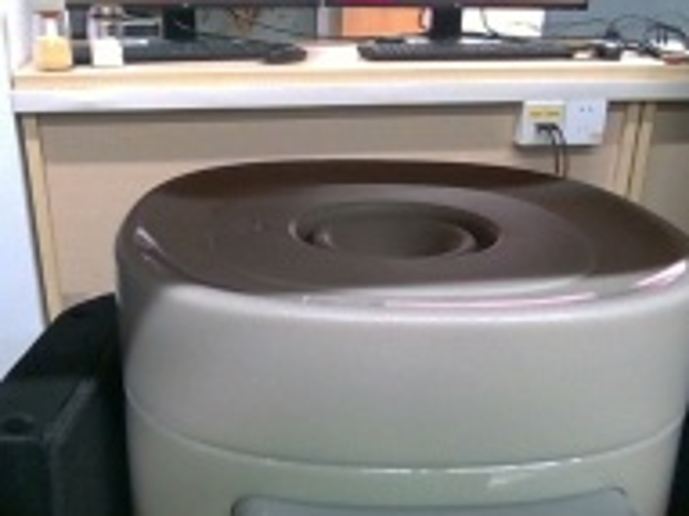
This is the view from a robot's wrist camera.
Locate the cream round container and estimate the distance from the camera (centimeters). 405,460, 7 cm
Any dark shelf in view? No
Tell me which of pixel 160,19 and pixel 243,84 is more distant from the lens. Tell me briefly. Pixel 160,19 is the more distant one.
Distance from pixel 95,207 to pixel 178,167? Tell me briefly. 18 cm or so.
